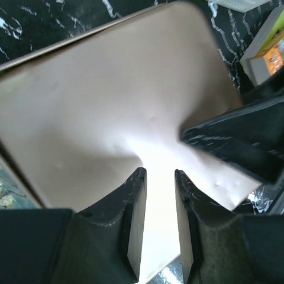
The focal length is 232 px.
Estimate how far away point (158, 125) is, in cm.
18.2
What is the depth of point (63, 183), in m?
0.152
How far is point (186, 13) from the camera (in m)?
0.187
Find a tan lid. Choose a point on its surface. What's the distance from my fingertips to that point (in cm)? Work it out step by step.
Where the fingertips would meet: pixel (162, 173), depth ≈ 14.9 cm
Tan lid: pixel (105, 100), depth ≈ 16.2 cm
Forward = object depth − fingertip depth = 16.2 − 14.9 = 1.3 cm
Right of the fingertips ≈ -4.0 cm
Down from the fingertips ≈ -5.0 cm
Distance = √(forward² + right² + down²) = √(1.3² + (-4.0)² + (-5.0)²) = 6.5 cm
